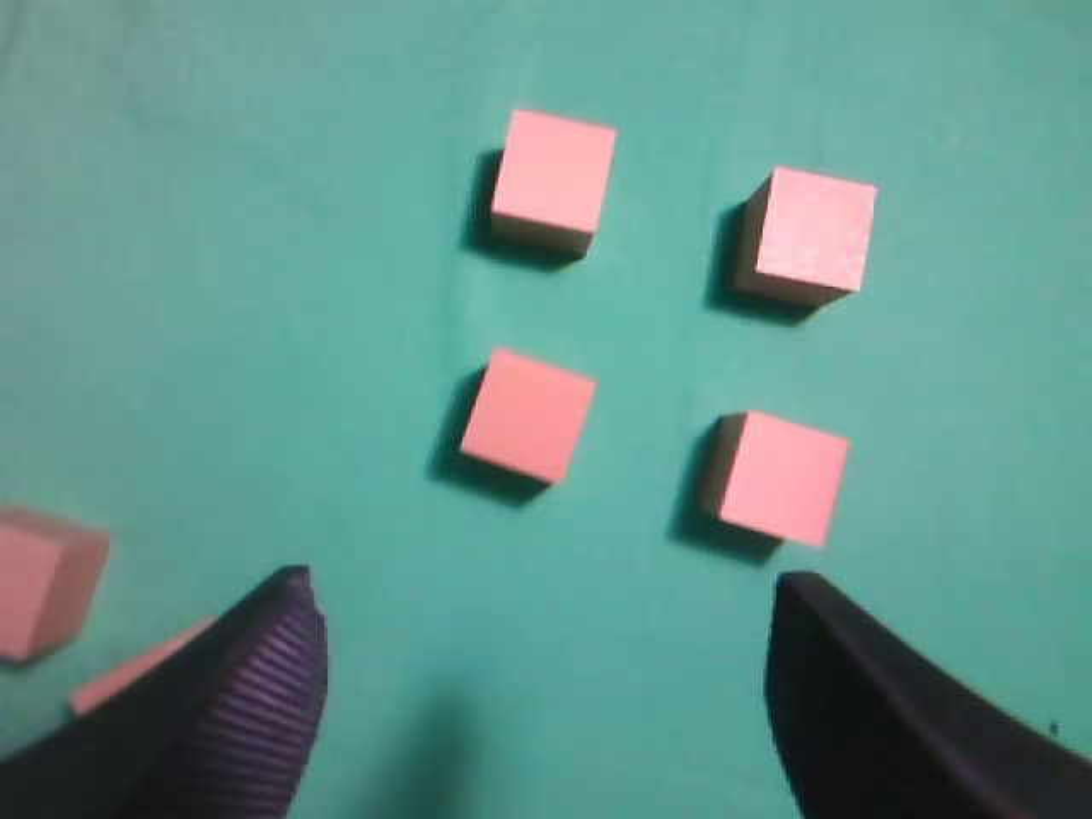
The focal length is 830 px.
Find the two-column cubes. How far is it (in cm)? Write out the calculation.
Pixel: (529, 415)
Opposite edges: (475, 400), (580, 435)
Apparent span = √((580 − 475)² + (435 − 400)²) = 111 px
True span ≈ 3.1 cm
Depth = focal length × true span ÷ apparent span = 830 × 3.1 ÷ 111 = 23.2 cm
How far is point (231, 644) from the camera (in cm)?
9.1
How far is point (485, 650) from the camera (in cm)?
25.6
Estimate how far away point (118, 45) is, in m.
0.272
